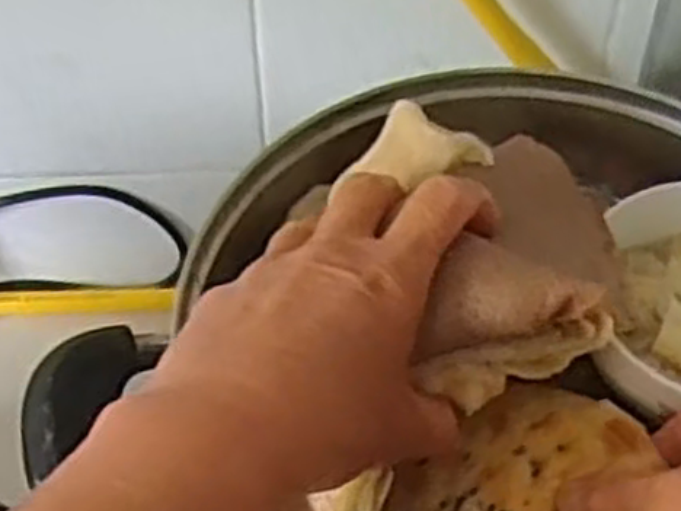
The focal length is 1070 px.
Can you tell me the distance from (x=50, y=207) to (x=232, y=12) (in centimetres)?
20.8

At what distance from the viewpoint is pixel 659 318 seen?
428 millimetres

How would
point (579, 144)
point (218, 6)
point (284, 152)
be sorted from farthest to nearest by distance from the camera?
point (218, 6) > point (579, 144) > point (284, 152)

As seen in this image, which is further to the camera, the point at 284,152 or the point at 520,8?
the point at 520,8

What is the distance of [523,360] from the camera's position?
1.215 feet

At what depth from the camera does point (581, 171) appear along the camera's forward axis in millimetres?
540

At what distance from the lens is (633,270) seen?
444 millimetres

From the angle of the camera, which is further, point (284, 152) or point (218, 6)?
point (218, 6)

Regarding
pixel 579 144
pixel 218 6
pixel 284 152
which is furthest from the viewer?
pixel 218 6

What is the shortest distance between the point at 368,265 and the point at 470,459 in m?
0.11

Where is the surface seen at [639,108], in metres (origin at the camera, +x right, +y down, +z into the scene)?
(0.136, -0.067, 0.476)

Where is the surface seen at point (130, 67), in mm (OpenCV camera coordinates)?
(-118, -106, 625)

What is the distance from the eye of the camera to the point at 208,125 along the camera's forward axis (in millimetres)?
659

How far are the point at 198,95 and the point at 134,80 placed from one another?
0.04 meters

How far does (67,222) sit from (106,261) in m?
0.04

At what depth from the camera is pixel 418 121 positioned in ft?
1.34

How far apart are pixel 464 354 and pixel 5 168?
0.41 metres

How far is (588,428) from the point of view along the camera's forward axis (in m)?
0.39

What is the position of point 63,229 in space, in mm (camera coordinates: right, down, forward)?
(-182, -17, 730)

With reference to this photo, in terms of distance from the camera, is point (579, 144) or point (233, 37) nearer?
point (579, 144)

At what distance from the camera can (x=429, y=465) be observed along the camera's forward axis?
15.79 inches

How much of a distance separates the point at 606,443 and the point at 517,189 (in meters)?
0.10

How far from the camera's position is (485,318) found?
1.118 feet
